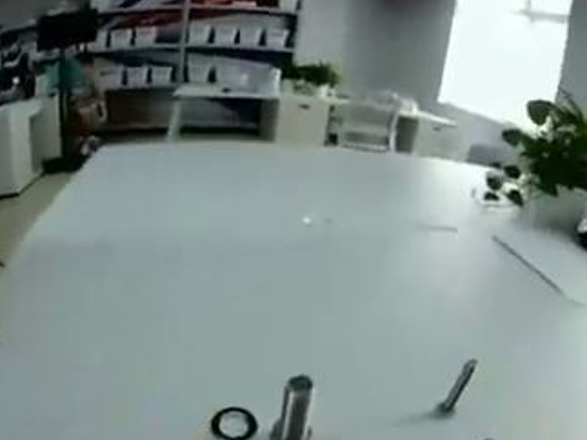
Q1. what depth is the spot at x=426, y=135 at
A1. Depth: 3.19 meters.

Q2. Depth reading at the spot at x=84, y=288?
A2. About 0.39 meters.

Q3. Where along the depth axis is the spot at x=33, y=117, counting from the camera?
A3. It's roughly 3.04 meters from the lens.

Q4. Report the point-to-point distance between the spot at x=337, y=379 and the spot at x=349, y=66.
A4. Around 5.42 meters, point to point.

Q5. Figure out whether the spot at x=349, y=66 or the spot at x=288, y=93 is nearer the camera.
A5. The spot at x=288, y=93, by the look of it.

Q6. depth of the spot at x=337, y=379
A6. Around 0.31 meters.

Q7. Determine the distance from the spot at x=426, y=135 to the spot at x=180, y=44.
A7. It comes to 3.41 meters.

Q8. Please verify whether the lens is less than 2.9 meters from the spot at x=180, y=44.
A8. no

